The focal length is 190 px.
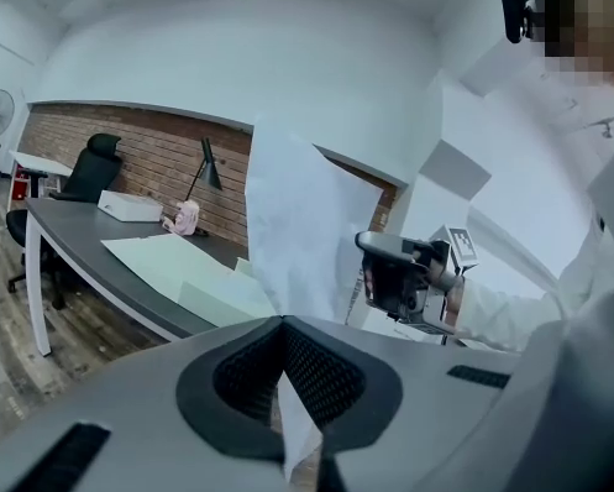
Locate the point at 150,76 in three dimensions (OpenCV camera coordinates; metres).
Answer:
(-1.066, -1.204, 0.713)

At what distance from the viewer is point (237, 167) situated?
100.0cm

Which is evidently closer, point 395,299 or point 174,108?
point 395,299

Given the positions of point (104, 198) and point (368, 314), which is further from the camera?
point (368, 314)

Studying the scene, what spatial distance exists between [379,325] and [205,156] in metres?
1.301

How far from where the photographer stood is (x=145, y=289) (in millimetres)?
298

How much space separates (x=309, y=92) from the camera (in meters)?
0.862

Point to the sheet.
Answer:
[300,231]

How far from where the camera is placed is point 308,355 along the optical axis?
8.8cm

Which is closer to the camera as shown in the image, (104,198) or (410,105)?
(104,198)

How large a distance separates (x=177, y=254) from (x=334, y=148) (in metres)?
0.884

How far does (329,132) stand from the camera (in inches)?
35.60

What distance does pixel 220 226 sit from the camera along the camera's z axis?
1027mm

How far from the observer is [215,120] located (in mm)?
882

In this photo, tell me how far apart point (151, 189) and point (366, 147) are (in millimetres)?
1375

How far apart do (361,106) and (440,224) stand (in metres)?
0.789

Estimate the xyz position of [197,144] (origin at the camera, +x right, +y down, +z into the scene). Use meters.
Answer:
(-0.686, -0.650, 0.951)

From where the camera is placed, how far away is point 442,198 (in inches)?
37.08
